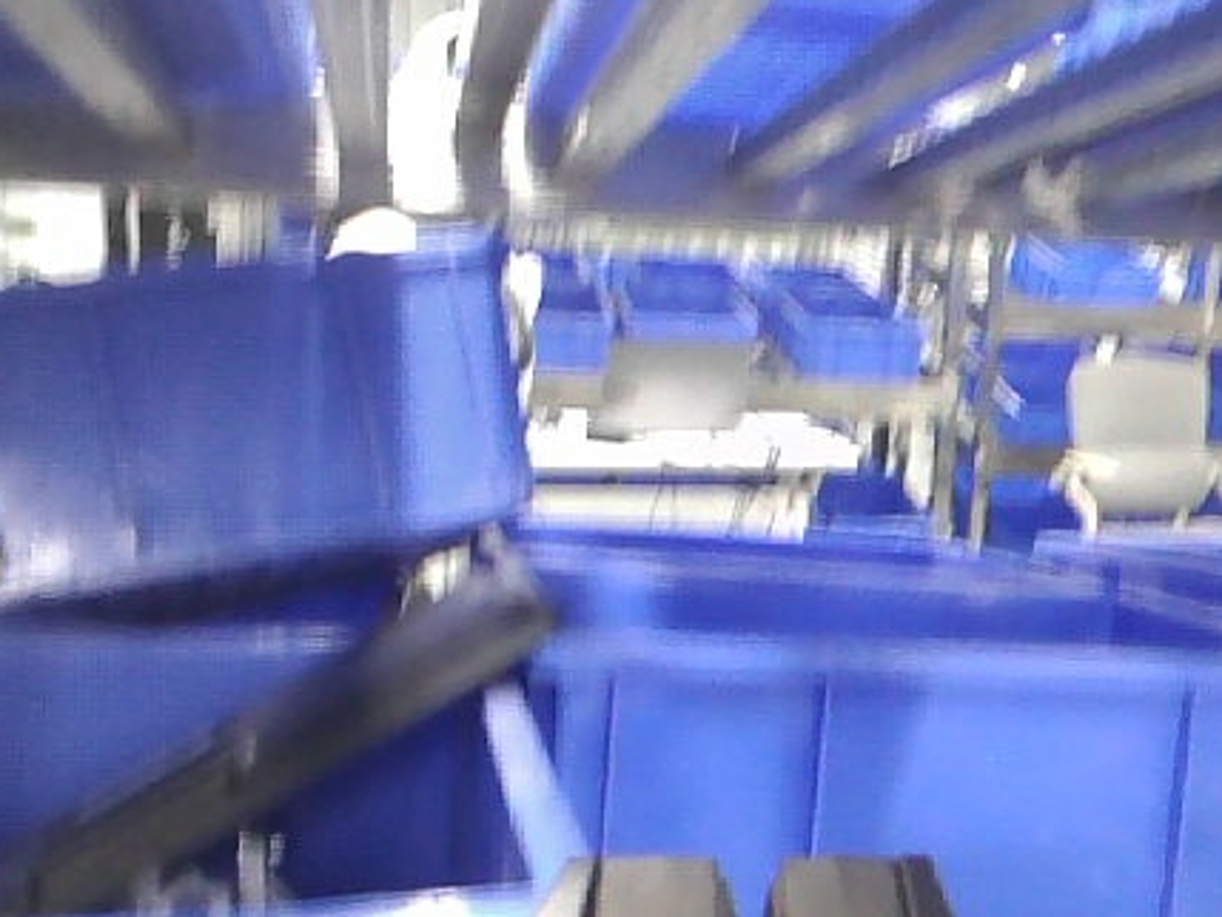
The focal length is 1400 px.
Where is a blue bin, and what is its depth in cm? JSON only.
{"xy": [197, 420], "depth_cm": 79.0}
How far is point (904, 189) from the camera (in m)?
1.215
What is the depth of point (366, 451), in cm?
82.3
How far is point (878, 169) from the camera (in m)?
1.206
